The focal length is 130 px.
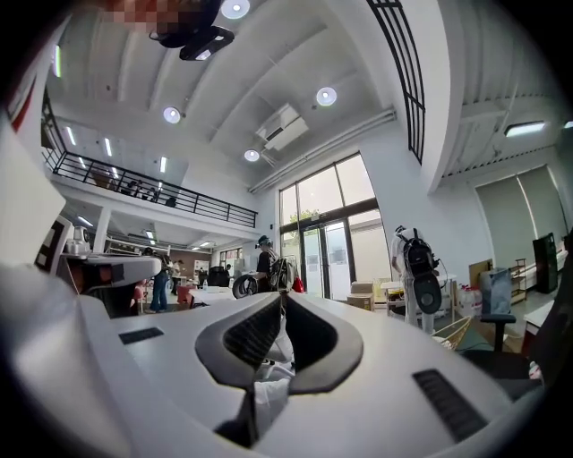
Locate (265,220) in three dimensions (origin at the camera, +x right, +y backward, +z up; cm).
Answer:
(-92.7, -565.0, 31.1)

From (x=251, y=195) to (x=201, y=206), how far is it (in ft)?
7.81

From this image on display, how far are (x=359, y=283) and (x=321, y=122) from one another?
5116 millimetres

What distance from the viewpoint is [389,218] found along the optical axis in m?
2.78

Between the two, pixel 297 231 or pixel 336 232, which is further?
pixel 297 231

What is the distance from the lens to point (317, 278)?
405.1 cm

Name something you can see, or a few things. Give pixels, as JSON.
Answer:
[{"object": "white garment", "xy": [269, 380]}]

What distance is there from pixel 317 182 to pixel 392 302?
4.18 meters

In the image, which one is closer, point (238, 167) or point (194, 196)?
point (194, 196)

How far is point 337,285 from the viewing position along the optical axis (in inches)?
142.54

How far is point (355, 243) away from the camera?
351.6 centimetres

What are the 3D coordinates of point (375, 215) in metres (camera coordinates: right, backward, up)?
(2.394, -3.274, 0.345)

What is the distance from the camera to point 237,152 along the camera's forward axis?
5129mm

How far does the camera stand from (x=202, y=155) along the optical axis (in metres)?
4.69

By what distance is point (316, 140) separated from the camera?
427.9cm

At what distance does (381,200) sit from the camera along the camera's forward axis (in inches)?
116.68

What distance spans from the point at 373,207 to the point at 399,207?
0.71 metres

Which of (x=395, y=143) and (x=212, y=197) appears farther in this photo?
(x=212, y=197)
